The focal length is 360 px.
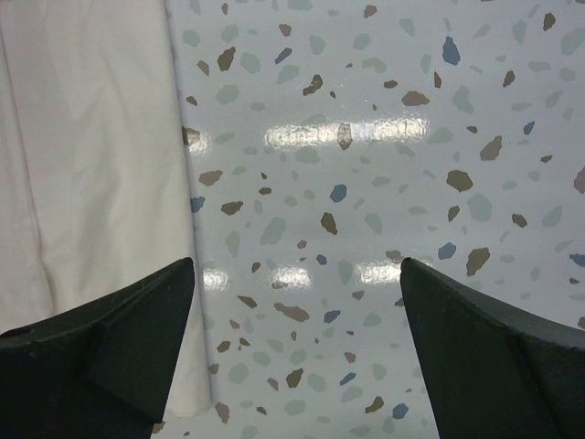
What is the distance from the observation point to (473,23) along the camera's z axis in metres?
0.272

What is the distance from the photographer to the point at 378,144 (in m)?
0.287

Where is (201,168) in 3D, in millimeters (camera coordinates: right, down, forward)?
(-82, -47, 300)

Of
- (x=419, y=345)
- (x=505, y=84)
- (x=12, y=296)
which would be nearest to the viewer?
(x=419, y=345)

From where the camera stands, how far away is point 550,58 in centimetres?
27.0

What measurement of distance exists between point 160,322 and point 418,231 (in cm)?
22.9

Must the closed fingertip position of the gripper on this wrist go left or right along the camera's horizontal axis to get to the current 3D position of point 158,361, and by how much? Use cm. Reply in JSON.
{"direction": "left", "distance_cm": 4.3}

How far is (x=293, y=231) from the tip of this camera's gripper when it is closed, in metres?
0.151

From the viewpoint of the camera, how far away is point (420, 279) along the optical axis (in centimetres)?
12.7

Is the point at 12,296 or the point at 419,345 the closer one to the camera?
the point at 419,345

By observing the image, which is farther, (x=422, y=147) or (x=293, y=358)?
(x=293, y=358)

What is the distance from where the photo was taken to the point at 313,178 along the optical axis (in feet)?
0.964

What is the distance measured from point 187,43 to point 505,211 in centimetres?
28.9

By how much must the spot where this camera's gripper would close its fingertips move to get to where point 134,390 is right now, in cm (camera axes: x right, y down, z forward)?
(-4.4, 2.7, -5.3)

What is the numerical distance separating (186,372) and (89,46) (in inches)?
11.43

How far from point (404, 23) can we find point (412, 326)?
242 mm

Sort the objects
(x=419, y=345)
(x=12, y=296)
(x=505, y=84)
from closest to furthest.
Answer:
(x=419, y=345) → (x=505, y=84) → (x=12, y=296)

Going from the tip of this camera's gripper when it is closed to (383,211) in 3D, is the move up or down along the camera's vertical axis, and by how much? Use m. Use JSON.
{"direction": "up", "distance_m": 0.029}

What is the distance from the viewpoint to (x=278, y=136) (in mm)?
292

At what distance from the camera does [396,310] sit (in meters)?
0.301

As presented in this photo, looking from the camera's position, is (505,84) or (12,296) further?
(12,296)

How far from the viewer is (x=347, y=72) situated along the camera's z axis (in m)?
0.282

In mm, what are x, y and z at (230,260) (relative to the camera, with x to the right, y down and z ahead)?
(-59, 30, 306)

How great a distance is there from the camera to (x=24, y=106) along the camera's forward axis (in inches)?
11.99

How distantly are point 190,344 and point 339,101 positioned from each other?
242 millimetres

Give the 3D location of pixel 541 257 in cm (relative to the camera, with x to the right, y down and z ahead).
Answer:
(19.5, 2.6, 28.7)

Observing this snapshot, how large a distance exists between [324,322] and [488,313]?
8.98 inches
